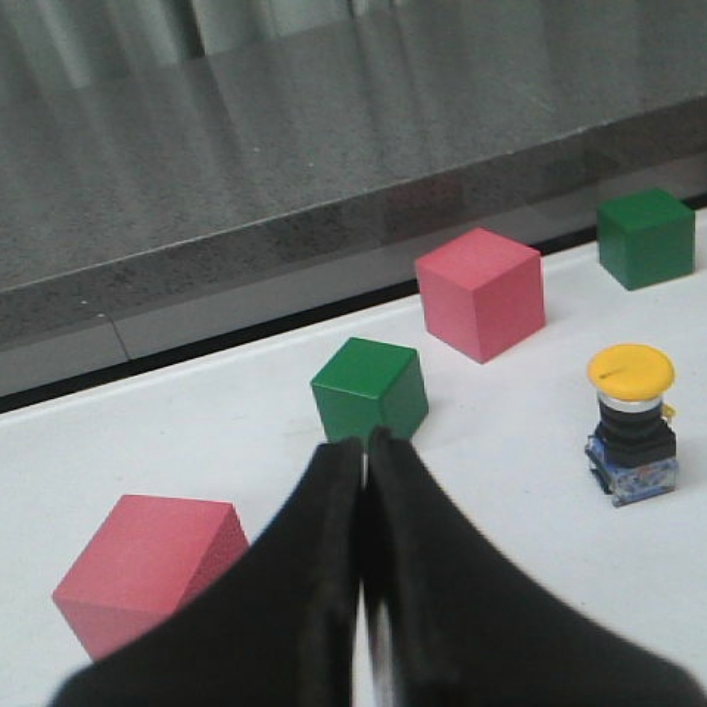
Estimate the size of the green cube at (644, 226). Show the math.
Real size ≈ 6.6 cm
Opposite edges: (636, 193), (658, 281)
Apparent size = √((658 - 636)² + (281 - 193)²) = 91 px
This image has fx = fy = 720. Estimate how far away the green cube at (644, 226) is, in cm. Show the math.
Distance from the camera = focal length × real size / apparent size = 720 × 6.6 / 91 = 52.2 cm
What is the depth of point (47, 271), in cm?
51.0
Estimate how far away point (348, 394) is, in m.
0.413
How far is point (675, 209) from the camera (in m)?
0.501
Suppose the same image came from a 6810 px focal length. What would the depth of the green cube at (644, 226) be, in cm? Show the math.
Distance from the camera = focal length × real size / apparent size = 6810 × 6.6 / 91 = 493.9 cm
